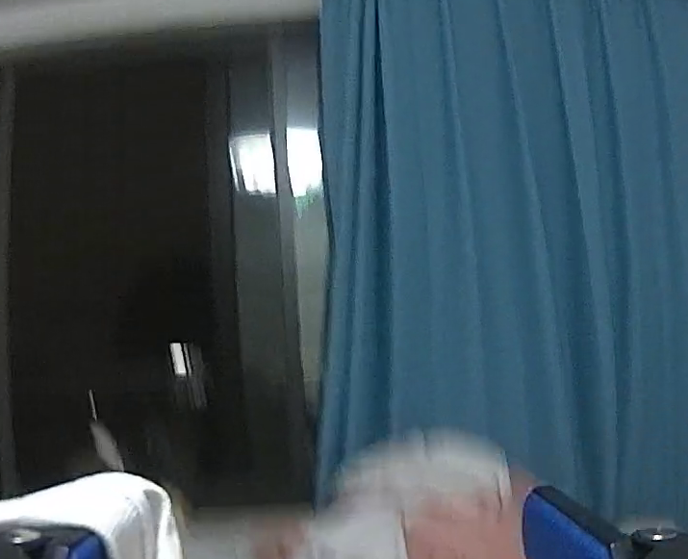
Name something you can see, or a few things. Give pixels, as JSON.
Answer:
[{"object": "dark window", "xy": [135, 262]}, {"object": "garment", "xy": [125, 512]}]

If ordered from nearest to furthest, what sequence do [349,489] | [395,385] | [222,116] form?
[349,489]
[395,385]
[222,116]

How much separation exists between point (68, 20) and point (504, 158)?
1383 millimetres

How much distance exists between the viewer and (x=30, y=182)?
201.3cm

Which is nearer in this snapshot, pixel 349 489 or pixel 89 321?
pixel 349 489

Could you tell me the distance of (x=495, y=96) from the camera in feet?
6.316

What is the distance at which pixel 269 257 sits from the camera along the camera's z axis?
2.031 metres

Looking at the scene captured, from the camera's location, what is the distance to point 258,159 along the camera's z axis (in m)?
2.065

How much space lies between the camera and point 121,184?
204.1 cm

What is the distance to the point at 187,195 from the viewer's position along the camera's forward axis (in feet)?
6.722

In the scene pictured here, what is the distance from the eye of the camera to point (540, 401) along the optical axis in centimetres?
181.2

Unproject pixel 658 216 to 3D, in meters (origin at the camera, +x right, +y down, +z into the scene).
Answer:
(0.890, -0.188, 1.891)

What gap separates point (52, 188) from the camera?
201.9 centimetres

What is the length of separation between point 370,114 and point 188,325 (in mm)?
780

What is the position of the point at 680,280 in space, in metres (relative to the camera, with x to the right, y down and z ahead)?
(0.947, -0.009, 1.860)

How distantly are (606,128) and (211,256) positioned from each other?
1194mm

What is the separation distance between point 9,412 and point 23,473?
0.186 m

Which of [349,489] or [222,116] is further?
[222,116]
